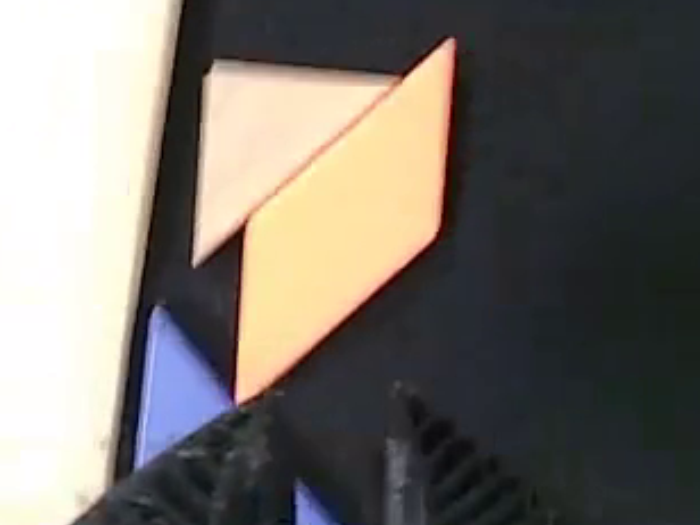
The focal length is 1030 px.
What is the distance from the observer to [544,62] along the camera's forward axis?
198mm

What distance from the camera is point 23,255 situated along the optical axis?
0.194 meters

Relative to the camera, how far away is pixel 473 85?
0.649 feet

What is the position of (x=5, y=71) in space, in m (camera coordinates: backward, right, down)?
(-0.192, -0.063, -0.035)

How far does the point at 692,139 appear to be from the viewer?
200 millimetres

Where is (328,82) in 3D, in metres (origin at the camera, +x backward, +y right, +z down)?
(-0.193, -0.004, -0.033)

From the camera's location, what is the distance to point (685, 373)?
0.201 metres

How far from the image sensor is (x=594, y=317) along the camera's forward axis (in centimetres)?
20.0

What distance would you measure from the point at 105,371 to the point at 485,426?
7.3 centimetres

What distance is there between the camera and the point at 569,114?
0.652ft

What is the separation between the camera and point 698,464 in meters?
0.202

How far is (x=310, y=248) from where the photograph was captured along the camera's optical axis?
0.643 feet

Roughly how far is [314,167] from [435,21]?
3.6 cm

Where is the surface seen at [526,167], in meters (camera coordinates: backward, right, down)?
(-0.199, 0.034, -0.018)

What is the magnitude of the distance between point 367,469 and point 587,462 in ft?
0.142

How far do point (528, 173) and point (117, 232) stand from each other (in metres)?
0.079

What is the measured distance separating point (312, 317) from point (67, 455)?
0.174ft
